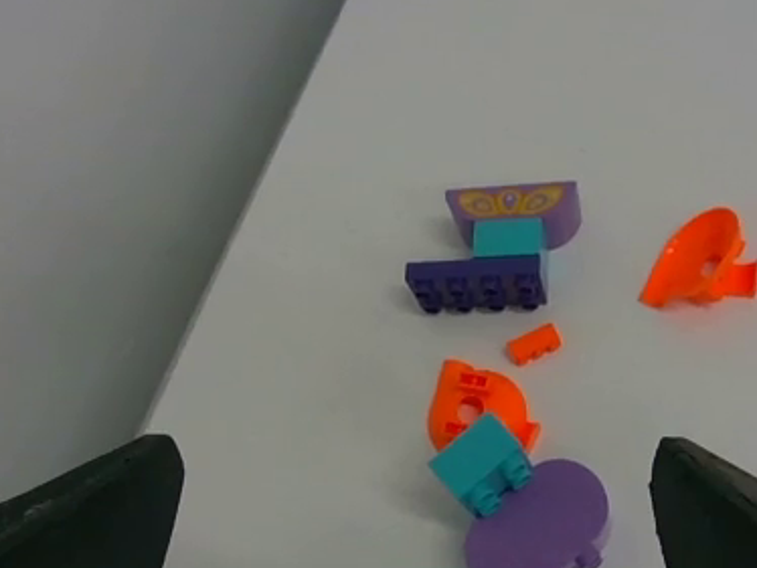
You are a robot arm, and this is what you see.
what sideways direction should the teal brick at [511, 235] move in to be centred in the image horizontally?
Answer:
Left.
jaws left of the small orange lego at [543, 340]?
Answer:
Yep.
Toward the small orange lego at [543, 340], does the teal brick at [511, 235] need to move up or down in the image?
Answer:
Down.
